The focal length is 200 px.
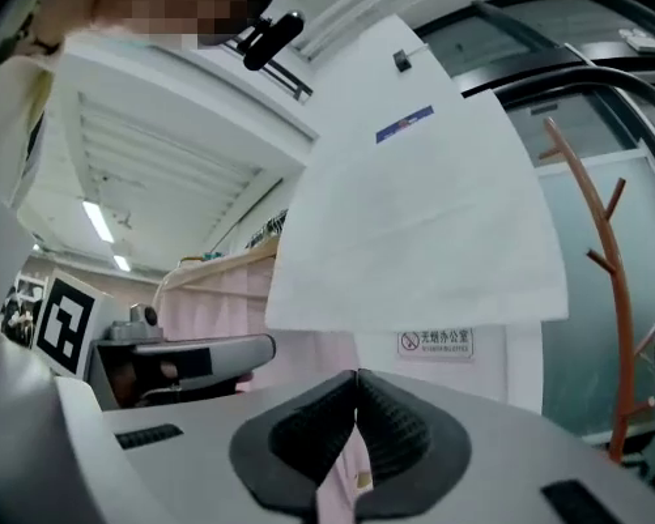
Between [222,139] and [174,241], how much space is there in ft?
10.085

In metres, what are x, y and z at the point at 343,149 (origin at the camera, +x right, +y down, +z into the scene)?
(0.078, -0.663, 1.087)

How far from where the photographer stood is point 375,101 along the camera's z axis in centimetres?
98.5

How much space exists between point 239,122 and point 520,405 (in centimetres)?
177.0

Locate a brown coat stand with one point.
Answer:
(616,275)

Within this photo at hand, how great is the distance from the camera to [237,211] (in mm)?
2220

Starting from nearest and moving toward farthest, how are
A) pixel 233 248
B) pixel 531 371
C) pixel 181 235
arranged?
pixel 531 371, pixel 233 248, pixel 181 235

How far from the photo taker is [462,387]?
42.3 centimetres

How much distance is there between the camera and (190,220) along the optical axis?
2.616 metres

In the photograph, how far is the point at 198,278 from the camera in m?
0.333

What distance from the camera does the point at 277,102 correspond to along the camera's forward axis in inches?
45.57

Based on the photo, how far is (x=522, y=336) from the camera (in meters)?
0.331

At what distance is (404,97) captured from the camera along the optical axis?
0.820 meters

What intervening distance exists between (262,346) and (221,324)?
24.6cm

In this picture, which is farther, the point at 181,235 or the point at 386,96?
the point at 181,235

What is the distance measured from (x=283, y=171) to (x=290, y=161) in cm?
13.3

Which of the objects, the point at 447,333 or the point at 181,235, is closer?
the point at 447,333

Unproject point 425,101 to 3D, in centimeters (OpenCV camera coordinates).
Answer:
(42.7, -76.4, 71.4)
